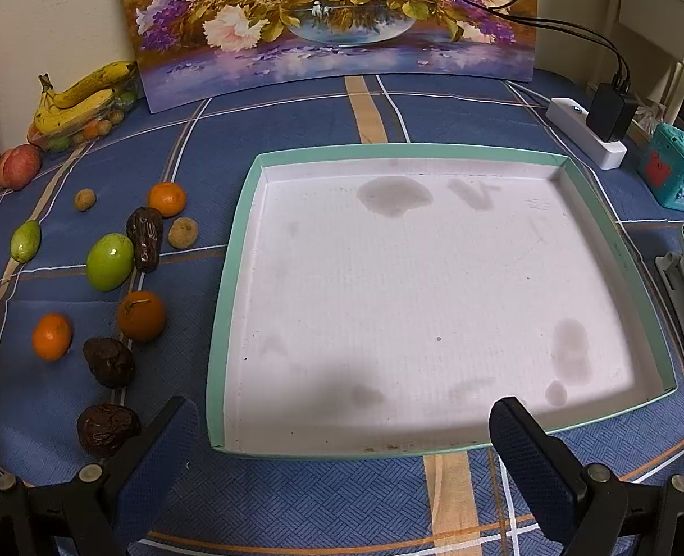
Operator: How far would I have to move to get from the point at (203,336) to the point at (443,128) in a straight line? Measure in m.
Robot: I get 0.301 meters.
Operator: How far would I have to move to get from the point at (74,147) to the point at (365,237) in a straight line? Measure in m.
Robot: I get 0.523 meters.
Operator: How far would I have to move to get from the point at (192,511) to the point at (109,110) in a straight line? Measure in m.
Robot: I get 0.530 meters.
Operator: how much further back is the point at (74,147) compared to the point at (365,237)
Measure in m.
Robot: About 0.162 meters.
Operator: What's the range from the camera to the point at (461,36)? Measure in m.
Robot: Its depth is about 0.380 meters.
